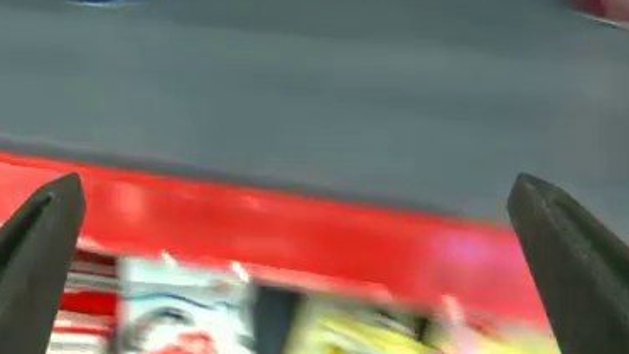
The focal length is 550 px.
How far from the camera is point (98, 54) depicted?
0.322m

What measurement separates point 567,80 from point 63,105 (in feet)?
0.878

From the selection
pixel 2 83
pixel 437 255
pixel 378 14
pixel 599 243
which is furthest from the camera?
pixel 378 14

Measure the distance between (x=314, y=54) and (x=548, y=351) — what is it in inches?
12.72

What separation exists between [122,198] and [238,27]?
0.527 feet

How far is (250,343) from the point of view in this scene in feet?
2.053

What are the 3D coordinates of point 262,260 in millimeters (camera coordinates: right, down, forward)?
(-23, 37, 238)

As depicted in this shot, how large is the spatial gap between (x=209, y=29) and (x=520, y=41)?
0.617 feet

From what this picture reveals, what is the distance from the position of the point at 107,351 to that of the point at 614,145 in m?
0.531

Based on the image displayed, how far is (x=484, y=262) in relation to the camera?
0.227 m

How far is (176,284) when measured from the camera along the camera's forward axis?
2.052 ft

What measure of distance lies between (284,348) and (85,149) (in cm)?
45.7

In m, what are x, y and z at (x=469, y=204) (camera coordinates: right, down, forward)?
(0.062, 0.012, 0.233)

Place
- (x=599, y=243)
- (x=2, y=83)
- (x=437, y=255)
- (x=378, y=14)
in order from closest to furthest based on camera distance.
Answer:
(x=599, y=243) < (x=437, y=255) < (x=2, y=83) < (x=378, y=14)

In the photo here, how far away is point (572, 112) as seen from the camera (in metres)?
0.293

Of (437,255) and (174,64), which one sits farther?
(174,64)

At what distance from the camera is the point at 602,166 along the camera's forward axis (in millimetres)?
260

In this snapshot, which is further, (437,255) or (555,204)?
(437,255)

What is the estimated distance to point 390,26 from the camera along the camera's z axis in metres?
0.362

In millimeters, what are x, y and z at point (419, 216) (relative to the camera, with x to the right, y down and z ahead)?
(41, 16, 227)

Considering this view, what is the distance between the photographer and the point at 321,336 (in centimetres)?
62.0

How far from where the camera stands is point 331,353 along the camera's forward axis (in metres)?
0.608

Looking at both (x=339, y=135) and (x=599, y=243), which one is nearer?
(x=599, y=243)
